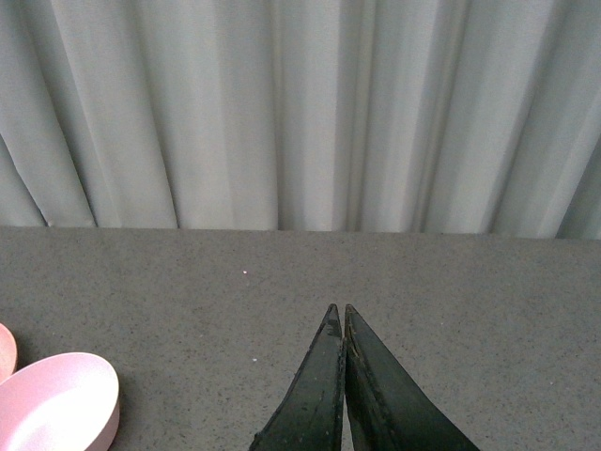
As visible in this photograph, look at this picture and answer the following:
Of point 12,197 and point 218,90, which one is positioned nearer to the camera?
point 218,90

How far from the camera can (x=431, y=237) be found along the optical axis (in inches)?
24.91

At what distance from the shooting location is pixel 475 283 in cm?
52.9

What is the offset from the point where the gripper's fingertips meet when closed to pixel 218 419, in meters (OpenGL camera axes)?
(-0.088, -0.161, -0.259)

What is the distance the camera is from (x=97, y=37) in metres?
0.471

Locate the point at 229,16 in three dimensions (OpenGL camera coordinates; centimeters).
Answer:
(-9.0, 27.0, -46.9)

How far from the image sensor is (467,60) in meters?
0.538

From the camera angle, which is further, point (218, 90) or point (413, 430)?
point (218, 90)

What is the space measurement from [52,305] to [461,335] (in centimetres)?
52.8

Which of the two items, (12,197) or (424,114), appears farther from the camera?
(12,197)

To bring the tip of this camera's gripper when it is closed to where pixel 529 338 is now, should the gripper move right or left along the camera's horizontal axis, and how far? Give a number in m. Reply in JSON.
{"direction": "right", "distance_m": 0.265}

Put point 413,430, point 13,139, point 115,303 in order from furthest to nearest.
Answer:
point 13,139 → point 115,303 → point 413,430

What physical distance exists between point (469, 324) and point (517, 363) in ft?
0.220

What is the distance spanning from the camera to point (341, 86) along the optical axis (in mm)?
523

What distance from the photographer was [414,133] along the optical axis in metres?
0.561

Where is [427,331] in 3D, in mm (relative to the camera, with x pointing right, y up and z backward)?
(154, -123, -454)

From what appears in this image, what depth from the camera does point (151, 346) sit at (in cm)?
43.7

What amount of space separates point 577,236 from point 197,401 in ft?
2.218

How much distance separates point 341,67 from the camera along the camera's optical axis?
50.7cm

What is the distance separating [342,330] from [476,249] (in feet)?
1.870

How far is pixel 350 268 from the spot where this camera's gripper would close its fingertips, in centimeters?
46.3

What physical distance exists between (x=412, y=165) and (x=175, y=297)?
40.6 cm

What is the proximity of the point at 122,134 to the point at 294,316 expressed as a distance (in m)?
0.365

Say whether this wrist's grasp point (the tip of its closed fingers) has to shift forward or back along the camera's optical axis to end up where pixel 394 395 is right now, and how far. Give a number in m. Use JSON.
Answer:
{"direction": "back", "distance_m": 0.033}

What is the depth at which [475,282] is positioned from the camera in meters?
0.531

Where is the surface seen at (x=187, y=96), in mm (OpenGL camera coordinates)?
(-164, 193, -537)

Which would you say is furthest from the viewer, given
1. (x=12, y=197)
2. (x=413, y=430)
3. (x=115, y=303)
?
(x=12, y=197)
